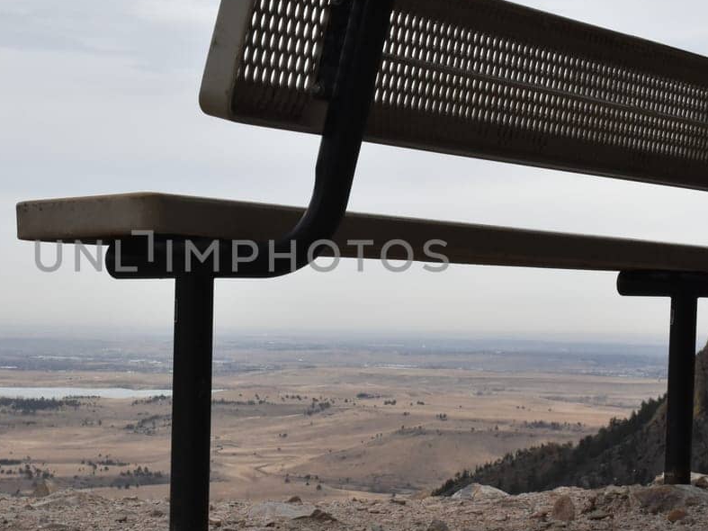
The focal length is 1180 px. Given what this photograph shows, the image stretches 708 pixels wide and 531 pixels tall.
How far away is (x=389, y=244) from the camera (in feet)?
11.7

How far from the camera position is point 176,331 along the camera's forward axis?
3.30 m

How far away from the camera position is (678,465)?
494cm

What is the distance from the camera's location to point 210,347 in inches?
130

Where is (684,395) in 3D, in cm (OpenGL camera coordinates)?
(132, -52, -491)

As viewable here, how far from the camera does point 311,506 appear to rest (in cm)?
487

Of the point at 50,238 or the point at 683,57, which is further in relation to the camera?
the point at 683,57

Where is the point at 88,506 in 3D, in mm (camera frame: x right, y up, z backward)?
(-1115, -1012, -4880)

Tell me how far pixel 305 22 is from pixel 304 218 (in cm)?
51

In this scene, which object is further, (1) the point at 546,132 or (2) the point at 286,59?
(1) the point at 546,132

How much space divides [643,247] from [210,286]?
6.39 feet

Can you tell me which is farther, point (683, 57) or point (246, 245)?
point (683, 57)

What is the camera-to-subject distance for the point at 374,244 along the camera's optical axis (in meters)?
3.54

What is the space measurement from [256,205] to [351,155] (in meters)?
0.30

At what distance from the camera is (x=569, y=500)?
4337 millimetres

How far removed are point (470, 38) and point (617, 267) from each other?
135cm

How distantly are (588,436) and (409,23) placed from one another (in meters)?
22.6

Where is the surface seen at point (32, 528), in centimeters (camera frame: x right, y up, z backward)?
(-119, -97, -428)

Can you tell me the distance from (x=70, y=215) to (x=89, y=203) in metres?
0.11

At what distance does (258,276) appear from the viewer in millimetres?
3268

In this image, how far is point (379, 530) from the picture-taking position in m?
4.33
